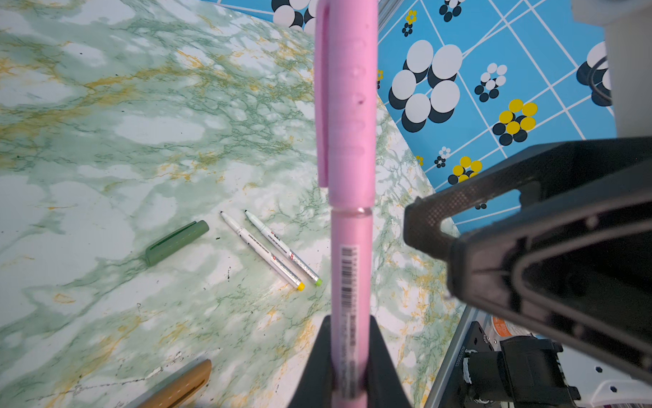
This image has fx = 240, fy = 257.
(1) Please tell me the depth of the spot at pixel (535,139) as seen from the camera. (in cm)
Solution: 50 cm
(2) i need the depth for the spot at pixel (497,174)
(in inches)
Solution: 4 in
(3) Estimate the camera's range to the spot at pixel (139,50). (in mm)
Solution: 322 mm
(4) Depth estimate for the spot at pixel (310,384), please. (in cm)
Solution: 7 cm
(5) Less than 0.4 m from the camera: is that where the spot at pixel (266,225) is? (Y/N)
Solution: Y
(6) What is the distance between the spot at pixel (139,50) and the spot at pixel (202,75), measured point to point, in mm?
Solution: 71 mm
